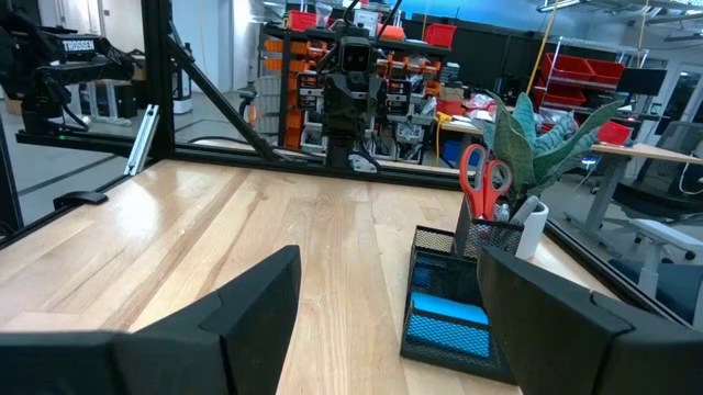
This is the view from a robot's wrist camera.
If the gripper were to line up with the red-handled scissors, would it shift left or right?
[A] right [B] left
A
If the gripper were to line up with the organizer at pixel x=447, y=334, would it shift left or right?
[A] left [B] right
B
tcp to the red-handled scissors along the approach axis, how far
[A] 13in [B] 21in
A
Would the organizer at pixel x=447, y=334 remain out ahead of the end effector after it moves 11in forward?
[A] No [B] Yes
A
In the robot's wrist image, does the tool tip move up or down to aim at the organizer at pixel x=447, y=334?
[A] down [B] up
A
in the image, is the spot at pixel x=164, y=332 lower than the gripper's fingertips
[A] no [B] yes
B
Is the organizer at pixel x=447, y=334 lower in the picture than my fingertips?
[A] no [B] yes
B
